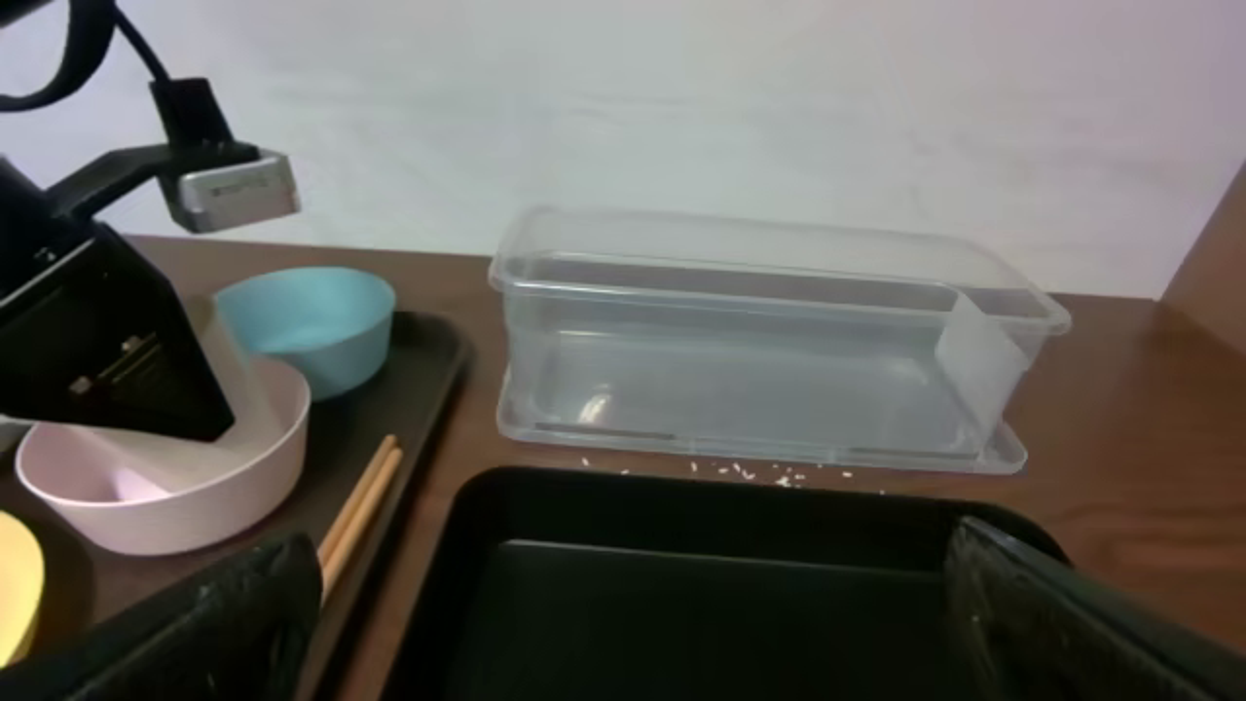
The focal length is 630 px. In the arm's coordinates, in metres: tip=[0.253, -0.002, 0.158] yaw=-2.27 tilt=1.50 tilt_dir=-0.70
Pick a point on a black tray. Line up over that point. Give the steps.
Black tray: at (625, 587)
Spot straight below the gripper: below the picture
Gap right in the picture ≈ 0.009 m
Gap up in the picture ≈ 0.137 m
Picture right, in the arm's axes = (cos(yaw), sin(yaw)) = (cos(-2.27), sin(-2.27)) = (-0.644, -0.765)
Picture up, in the arm's axes = (-sin(yaw), cos(yaw)) = (0.765, -0.644)
Move = gap right × picture right + gap up × picture up = 0.009 × (-0.644, -0.765) + 0.137 × (0.765, -0.644) = (0.099, -0.095) m
New position = tip + move = (0.253, -0.002) + (0.099, -0.095) = (0.352, -0.097) m
Distance to move = √(0.099² + (-0.095)²) = 0.137 m
Lined up already (within 0.02 m)? 0.137 ≥ 0.02, so no
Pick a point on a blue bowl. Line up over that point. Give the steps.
Blue bowl: at (308, 314)
Spot straight below the gripper: below the picture
Gap right in the picture ≈ -0.219 m
Gap up in the picture ≈ 0.338 m
Picture right, in the arm's axes = (cos(yaw), sin(yaw)) = (cos(-2.27), sin(-2.27)) = (-0.644, -0.765)
Picture up, in the arm's axes = (-sin(yaw), cos(yaw)) = (0.765, -0.644)
Move = gap right × picture right + gap up × picture up = -0.219 × (-0.644, -0.765) + 0.338 × (0.765, -0.644) = (0.400, -0.050) m
New position = tip + move = (0.253, -0.002) + (0.400, -0.050) = (0.653, -0.052) m
Distance to move = √(0.400² + (-0.050)²) = 0.403 m
Lined up already (within 0.02 m)? 0.403 ≥ 0.02, so no
